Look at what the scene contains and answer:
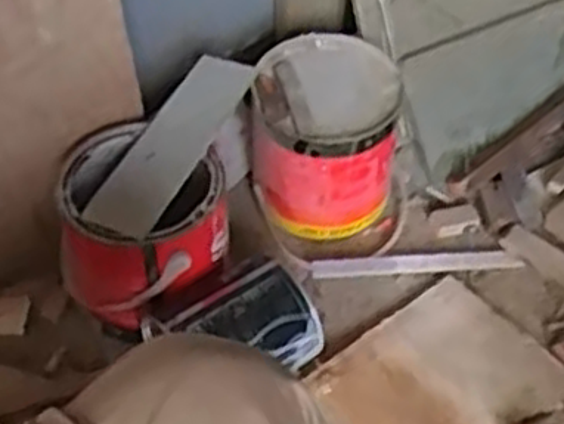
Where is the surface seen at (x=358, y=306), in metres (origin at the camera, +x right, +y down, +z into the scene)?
(0.076, 0.094, 0.953)

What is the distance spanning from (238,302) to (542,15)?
515 mm

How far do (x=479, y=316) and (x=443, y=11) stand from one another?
1.113 feet

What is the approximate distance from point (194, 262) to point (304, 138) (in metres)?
0.163

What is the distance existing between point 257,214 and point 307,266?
118 millimetres

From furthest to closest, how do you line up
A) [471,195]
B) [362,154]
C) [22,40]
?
1. [471,195]
2. [362,154]
3. [22,40]

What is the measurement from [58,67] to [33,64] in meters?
0.023

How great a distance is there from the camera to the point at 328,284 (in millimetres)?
963

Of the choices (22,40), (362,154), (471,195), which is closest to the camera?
(22,40)

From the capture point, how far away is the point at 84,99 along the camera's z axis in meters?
0.896

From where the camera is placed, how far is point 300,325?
0.834 meters

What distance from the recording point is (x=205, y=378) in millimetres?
397

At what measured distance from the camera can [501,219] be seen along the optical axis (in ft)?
3.290

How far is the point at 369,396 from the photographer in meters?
0.864

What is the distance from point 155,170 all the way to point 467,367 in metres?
0.343

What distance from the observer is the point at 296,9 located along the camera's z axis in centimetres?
103.7

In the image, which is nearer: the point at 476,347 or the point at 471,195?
the point at 476,347

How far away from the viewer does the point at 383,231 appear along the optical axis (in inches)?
40.28

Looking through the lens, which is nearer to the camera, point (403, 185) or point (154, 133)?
point (154, 133)

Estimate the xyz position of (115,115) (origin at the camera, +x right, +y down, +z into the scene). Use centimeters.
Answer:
(-16.0, -9.3, 91.6)

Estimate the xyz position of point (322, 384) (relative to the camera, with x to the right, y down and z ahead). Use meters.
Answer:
(0.037, 0.157, 0.871)

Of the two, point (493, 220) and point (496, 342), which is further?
point (493, 220)

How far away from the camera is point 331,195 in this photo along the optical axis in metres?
0.956
